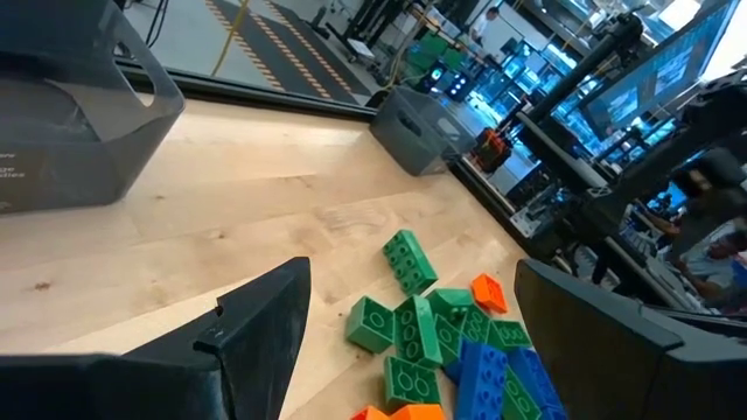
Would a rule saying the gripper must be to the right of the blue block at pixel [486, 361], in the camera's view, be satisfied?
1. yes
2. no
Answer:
2
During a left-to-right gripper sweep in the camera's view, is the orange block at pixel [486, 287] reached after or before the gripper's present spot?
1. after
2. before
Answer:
1
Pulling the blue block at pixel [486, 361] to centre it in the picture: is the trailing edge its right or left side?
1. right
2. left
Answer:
1
